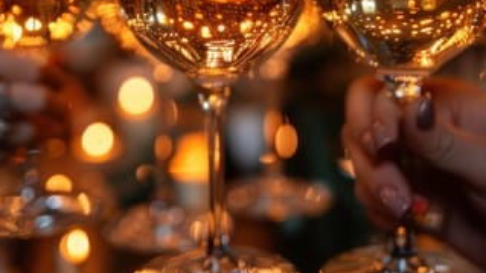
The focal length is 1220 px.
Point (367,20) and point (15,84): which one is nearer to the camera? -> Point (367,20).
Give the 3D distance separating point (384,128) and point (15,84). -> 17.6 cm.
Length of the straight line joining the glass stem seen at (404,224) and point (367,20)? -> 8.9 cm.
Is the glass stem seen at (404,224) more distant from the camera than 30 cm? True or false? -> True.
